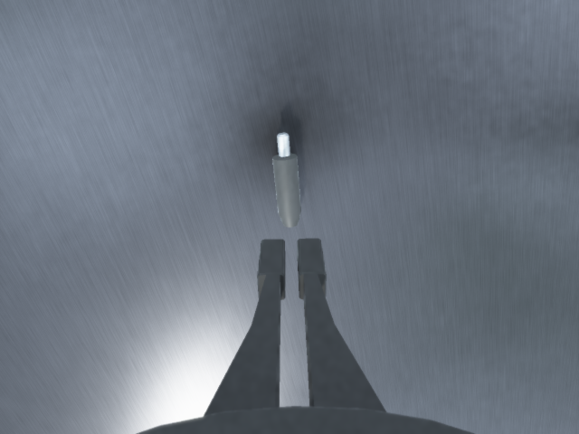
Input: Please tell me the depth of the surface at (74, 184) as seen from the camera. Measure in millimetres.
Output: That's 196mm.
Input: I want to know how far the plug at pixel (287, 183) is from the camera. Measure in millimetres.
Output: Close to 187mm.
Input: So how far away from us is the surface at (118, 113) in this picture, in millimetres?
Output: 182mm, roughly.
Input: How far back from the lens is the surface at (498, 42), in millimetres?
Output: Approximately 176mm.
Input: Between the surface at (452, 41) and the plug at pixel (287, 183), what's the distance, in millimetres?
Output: It's about 96mm.
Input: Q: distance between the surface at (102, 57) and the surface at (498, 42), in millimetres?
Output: The distance is about 173mm.
